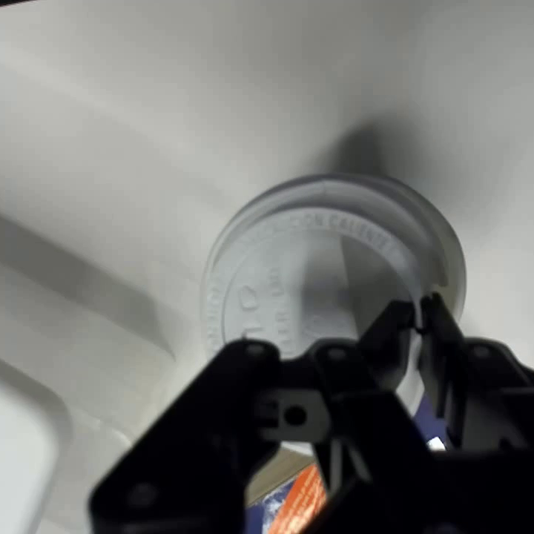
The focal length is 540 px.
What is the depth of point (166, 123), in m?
0.295
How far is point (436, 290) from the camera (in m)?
0.181
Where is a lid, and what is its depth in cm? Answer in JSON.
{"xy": [287, 275], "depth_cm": 18.6}
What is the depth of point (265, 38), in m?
0.282
